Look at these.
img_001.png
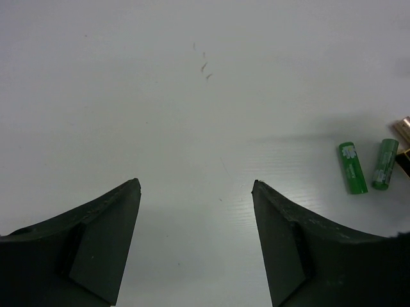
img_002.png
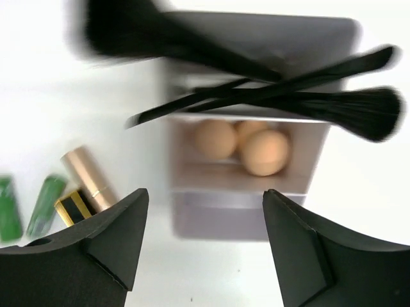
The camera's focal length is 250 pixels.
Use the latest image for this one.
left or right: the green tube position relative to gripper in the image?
left

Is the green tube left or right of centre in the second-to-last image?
right

